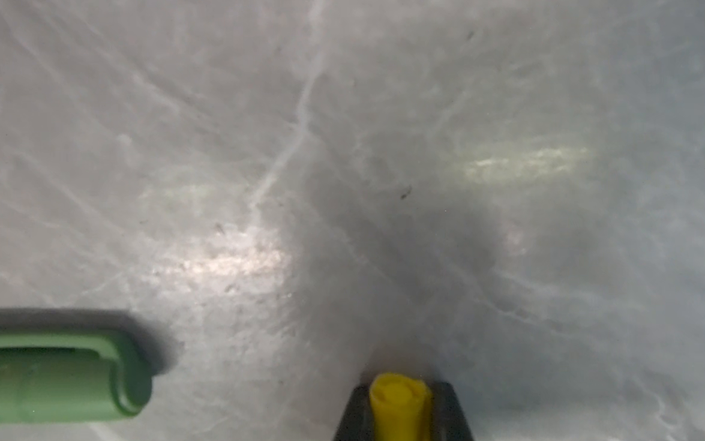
From where this photo was taken, how far away is pixel (146, 355)?
A. 101 millimeters B. 209 millimeters
A. 101 millimeters
Pixel (295, 308) is less than 170 millimeters from camera, true?
A. Yes B. No
A. Yes
In three-dimensional space, how far apart are pixel (295, 308) and pixel (327, 189)? Roughly is fine.
27 millimeters
Which is the far one, pixel (542, 90) or pixel (518, 428)?
A. pixel (542, 90) B. pixel (518, 428)
B. pixel (518, 428)
what is distance between pixel (518, 428) and pixel (338, 125)
A. 45 millimeters B. 81 millimeters C. 265 millimeters D. 146 millimeters
B. 81 millimeters
Which has the larger depth value, pixel (99, 324) or pixel (338, 125)?
A. pixel (99, 324) B. pixel (338, 125)
A. pixel (99, 324)
Estimate the true distance between pixel (99, 324) and pixel (542, 90).
A. 64 millimeters B. 277 millimeters C. 170 millimeters D. 105 millimeters
D. 105 millimeters
